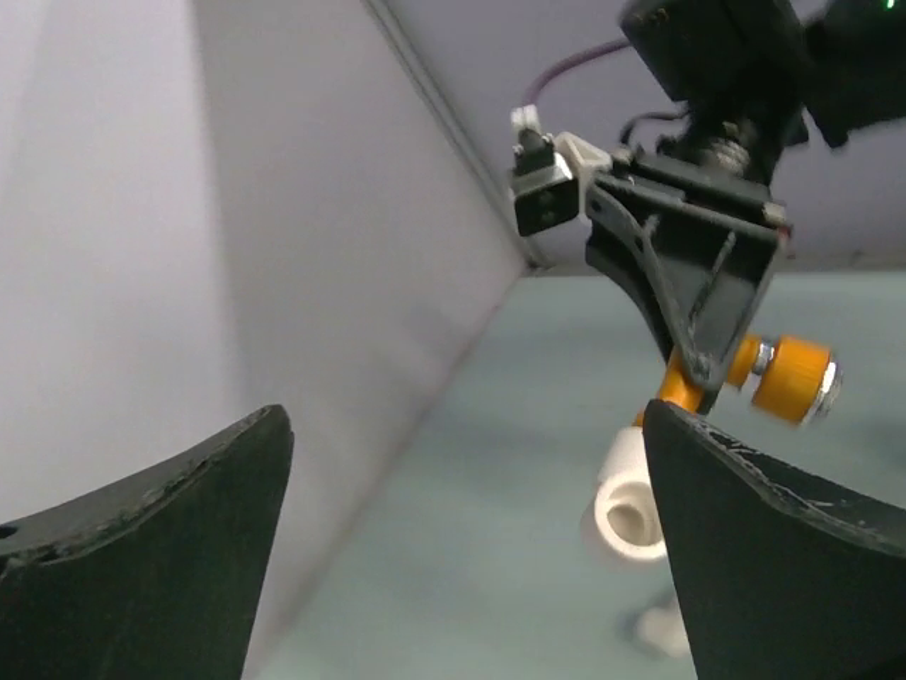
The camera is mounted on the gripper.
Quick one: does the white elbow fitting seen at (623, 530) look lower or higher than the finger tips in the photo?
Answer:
lower
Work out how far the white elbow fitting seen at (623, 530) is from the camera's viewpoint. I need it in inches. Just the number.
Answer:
9.4
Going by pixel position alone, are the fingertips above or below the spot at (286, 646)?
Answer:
above
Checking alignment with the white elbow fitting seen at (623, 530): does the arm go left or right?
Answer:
right
